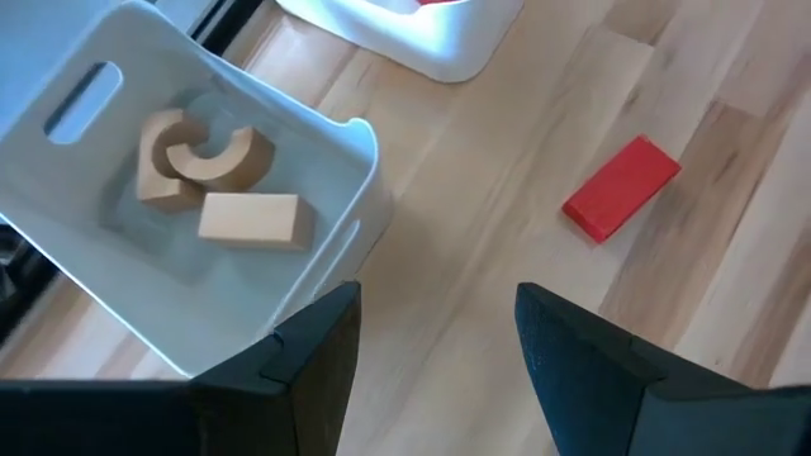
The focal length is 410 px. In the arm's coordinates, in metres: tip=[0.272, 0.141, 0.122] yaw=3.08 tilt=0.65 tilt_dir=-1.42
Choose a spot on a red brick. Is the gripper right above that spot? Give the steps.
Red brick: at (620, 188)
Going straight down, the gripper lands at: (463, 329)
Error right in the picture ≈ 0.092 m
Error up in the picture ≈ 0.077 m
Picture right, in the arm's axes = (cos(yaw), sin(yaw)) = (cos(3.08), sin(3.08)) = (-0.998, 0.062)
Picture up, in the arm's axes = (-sin(yaw), cos(yaw)) = (-0.062, -0.998)
Move = error right × picture right + error up × picture up = 0.092 × (-0.998, 0.062) + 0.077 × (-0.062, -0.998) = (-0.097, -0.071) m
Goal = tip + move = (0.272, 0.141) + (-0.097, -0.071) = (0.175, 0.070) m
Length of the move = √((-0.097)² + (-0.071)²) = 0.120 m
Lined up (within 0.02 m)? 0.120 ≥ 0.02, so no
